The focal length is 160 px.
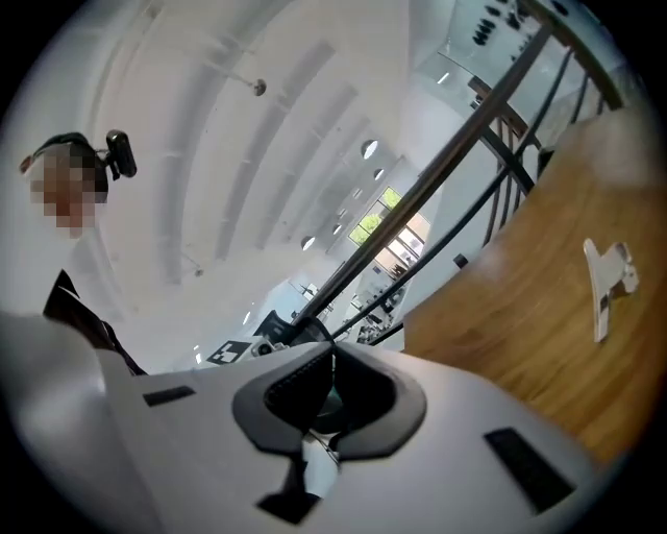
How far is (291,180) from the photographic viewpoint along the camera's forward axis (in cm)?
414.9

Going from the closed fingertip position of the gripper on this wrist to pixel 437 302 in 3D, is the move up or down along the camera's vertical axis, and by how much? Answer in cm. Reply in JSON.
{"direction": "down", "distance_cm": 7.5}

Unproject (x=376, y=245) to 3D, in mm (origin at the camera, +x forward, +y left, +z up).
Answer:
(612, -171, 69)

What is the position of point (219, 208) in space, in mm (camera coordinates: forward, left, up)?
(2809, 2418, 1161)

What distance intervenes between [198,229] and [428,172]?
3864mm

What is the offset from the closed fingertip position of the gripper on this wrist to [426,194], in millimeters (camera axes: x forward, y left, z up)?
(383, -339, 297)

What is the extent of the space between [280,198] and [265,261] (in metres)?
2.360

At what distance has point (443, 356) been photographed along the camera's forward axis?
280mm

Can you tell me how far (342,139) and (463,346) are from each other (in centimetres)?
539.0

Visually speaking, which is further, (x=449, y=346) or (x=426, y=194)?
(x=426, y=194)

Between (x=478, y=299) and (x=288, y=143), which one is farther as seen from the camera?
(x=288, y=143)

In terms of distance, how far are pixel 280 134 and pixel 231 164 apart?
46.13 inches

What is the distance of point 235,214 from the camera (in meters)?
3.351

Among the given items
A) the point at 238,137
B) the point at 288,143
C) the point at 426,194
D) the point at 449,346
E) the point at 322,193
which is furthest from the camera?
the point at 322,193

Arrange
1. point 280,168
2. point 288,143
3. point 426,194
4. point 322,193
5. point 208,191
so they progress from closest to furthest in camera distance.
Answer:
1. point 426,194
2. point 208,191
3. point 288,143
4. point 280,168
5. point 322,193

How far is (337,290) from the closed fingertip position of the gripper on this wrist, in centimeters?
63.6

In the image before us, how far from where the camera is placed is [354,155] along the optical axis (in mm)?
4978

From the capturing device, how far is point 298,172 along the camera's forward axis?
4.084 metres

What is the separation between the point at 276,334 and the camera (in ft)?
2.268

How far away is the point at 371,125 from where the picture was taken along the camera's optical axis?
13.837 feet

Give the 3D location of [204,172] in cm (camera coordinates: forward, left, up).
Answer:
(196.9, 214.5, 150.4)

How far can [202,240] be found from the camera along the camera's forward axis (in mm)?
2946

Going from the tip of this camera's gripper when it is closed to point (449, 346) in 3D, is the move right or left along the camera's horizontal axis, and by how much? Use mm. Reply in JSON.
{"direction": "right", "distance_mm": 270}

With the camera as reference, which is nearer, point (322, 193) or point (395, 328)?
point (395, 328)

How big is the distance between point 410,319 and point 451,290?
6.77 inches

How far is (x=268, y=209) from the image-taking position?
4304 mm

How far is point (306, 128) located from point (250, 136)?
1.454 meters
